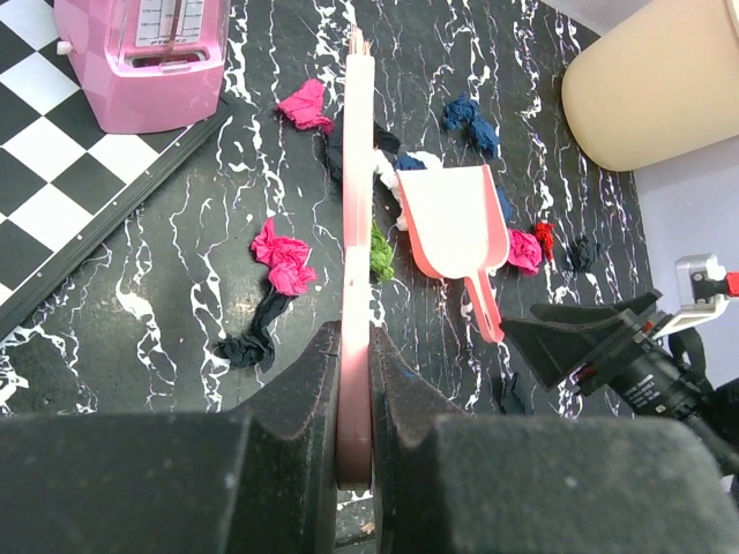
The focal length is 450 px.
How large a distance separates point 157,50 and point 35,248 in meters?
0.157

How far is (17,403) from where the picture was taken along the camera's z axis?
299mm

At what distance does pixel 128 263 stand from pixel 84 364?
0.080 meters

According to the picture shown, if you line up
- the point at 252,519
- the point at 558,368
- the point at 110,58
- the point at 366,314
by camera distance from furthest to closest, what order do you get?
1. the point at 558,368
2. the point at 110,58
3. the point at 366,314
4. the point at 252,519

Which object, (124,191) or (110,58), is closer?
(110,58)

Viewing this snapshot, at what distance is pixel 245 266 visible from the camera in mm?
398

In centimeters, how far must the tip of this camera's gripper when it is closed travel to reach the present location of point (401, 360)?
4.3

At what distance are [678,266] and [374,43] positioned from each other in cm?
39.8

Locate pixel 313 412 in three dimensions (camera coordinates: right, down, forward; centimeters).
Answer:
(-0.8, 2.3, 7.8)

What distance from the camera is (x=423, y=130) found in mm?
543

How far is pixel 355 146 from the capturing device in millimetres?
147

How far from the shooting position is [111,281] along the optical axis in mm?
341

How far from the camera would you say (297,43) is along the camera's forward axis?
472 millimetres

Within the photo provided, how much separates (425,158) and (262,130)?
0.188 metres

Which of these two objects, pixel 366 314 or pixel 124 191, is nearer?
pixel 366 314

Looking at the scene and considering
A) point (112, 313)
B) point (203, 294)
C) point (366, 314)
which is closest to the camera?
point (366, 314)

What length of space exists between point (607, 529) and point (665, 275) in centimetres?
88.9

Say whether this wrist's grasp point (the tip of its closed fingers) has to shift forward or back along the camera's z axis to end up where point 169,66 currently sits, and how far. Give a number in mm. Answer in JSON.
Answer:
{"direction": "forward", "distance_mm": 155}

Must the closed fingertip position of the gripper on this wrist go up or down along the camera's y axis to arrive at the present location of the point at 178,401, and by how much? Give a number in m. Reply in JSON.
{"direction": "down", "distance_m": 0.076}

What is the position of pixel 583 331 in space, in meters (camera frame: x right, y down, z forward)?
(0.191, 0.044, 0.386)

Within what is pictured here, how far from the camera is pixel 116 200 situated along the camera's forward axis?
1.097 feet

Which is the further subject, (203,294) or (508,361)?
(508,361)

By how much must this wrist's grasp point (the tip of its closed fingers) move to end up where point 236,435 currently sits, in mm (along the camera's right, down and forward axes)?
(-9, -5, -112)

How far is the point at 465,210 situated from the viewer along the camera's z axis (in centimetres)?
54.0

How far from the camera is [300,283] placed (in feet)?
1.310

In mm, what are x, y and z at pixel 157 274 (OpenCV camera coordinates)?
(-162, -5, 359)

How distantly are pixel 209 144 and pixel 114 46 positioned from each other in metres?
0.123
